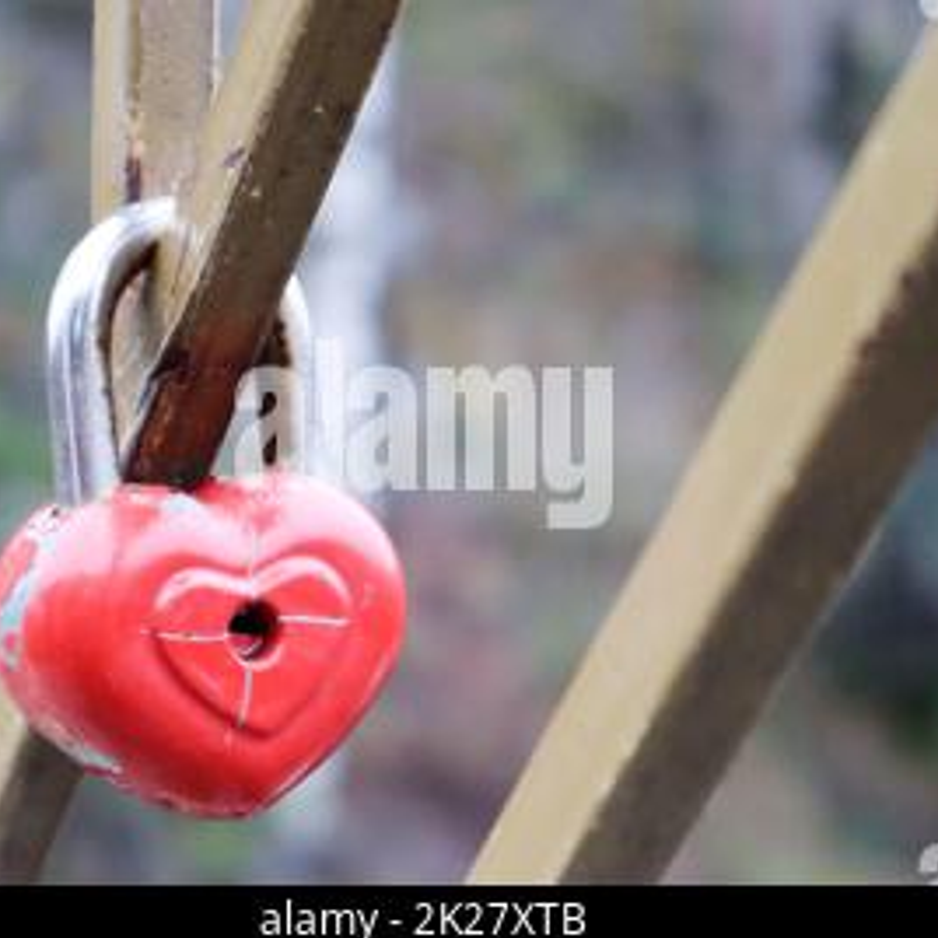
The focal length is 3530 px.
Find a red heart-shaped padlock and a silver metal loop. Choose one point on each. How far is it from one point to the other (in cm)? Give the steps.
Red heart-shaped padlock: at (201, 635), depth ≈ 50.0 cm
Silver metal loop: at (92, 334), depth ≈ 52.7 cm
Difference across the image ≈ 4.7 cm
Depth difference = 52.7 - 50.0 = 2.7 cm
Total distance = √(difference across the image² + depth difference²) = √(4.7² + 2.7²) = 5.4 cm
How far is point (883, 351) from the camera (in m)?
0.459
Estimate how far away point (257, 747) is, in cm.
50.3
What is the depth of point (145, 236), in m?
0.529
